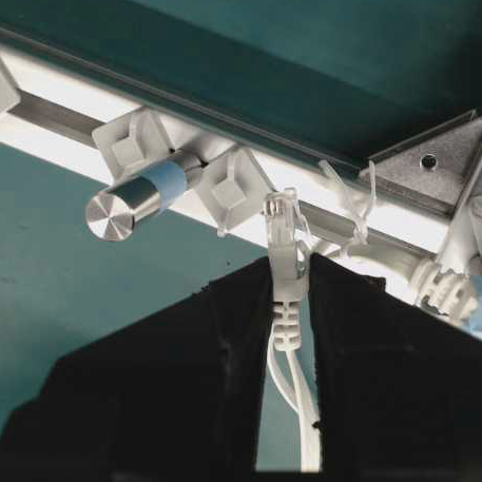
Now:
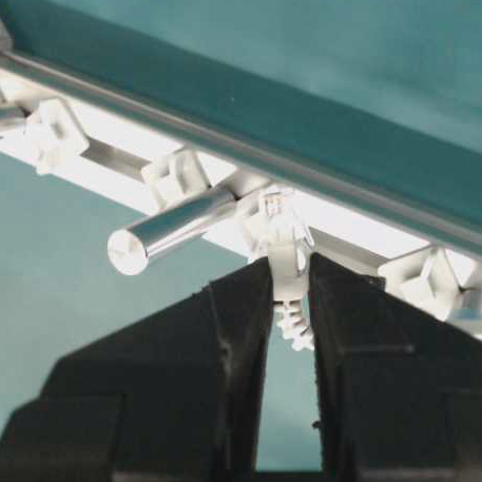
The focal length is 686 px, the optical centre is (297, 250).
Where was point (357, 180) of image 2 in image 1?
[86, 58]
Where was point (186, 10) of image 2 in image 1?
out of view
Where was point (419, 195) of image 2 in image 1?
[148, 73]
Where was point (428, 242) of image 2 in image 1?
[139, 104]
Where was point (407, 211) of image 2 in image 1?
[129, 83]
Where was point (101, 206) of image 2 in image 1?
out of view
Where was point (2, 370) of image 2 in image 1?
out of view
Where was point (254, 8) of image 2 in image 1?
out of view
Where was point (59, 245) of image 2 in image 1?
out of view
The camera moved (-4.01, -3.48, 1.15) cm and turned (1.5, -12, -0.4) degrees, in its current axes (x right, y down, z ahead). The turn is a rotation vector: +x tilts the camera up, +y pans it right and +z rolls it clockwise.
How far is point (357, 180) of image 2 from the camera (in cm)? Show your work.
Match in image 1: (86, 58)
Lens distortion: small
Without the rotation = (86, 58) rotated by (-1.5, 12, 0.4) degrees = (238, 84)
Shift in x = 238 - 357 = -119 px
Pixels from centre = 238 - 297 = -59 px
Depth = (focal length × move right - pixels from centre × move ahead) / shift = (686 × (-4.01) - (-59) × 1.15) / (-119) = (-2750.86 - (-67.85)) / (-119) = -2683.01 / (-119) = 22.5 cm
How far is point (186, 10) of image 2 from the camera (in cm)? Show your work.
Match in image 1: out of view, so can't triangulate
Estimated depth ≈ 23.6 cm
